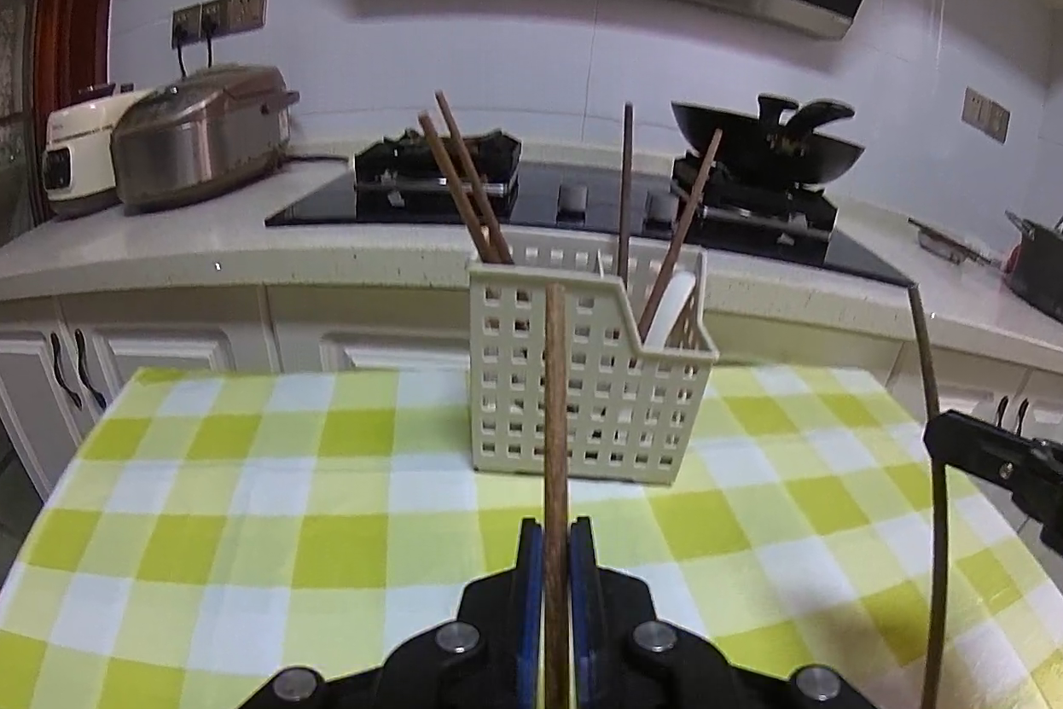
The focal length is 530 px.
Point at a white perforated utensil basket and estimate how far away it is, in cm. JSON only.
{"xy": [632, 397], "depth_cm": 31.8}
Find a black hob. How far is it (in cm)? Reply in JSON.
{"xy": [566, 197], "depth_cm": 54.0}
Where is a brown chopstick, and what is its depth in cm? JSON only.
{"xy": [694, 200], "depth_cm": 33.0}
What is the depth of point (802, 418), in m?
0.453
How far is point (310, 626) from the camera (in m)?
0.240
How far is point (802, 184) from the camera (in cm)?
64.7
